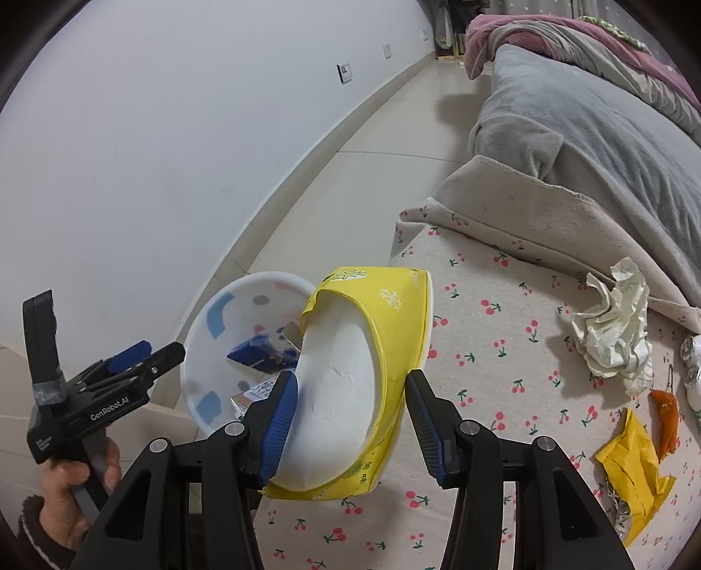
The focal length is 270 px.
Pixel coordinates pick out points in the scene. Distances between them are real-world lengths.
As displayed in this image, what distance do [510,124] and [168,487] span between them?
268mm

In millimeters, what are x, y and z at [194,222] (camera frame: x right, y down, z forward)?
(-377, -208, 546)

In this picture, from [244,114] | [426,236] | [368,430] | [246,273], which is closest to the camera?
[368,430]

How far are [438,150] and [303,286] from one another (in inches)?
32.51

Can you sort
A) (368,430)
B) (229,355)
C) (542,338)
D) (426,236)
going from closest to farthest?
(368,430) < (542,338) < (426,236) < (229,355)

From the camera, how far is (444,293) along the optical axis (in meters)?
0.214

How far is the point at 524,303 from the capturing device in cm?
19.1

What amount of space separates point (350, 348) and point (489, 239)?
0.571ft

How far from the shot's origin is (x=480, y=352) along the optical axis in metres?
0.186

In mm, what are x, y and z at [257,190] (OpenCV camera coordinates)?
(-267, -335, 686)

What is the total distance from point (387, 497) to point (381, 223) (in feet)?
2.116

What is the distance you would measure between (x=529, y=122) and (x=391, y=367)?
19.9cm

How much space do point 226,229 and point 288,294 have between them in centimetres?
47.1

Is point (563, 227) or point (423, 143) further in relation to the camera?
point (423, 143)

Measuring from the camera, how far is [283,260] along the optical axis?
71.6 centimetres

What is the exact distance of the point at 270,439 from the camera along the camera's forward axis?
0.236 feet

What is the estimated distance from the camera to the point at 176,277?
54.9 centimetres

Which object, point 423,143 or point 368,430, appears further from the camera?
point 423,143

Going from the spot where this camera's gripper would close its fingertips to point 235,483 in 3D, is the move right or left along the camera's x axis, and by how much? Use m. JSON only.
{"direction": "left", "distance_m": 0.029}

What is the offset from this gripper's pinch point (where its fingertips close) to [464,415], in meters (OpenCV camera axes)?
(0.079, 0.040, 0.040)

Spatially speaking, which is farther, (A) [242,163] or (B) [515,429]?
(A) [242,163]

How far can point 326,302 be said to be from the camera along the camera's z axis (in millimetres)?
124

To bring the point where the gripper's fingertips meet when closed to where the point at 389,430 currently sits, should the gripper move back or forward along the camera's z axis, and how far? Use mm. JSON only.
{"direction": "back", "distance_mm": 19}

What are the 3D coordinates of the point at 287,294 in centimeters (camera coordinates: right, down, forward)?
(-7.3, -1.6, 30.1)

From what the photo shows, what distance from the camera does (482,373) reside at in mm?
179

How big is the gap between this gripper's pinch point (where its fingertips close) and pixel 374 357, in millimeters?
29

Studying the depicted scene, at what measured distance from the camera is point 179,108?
37.9 centimetres
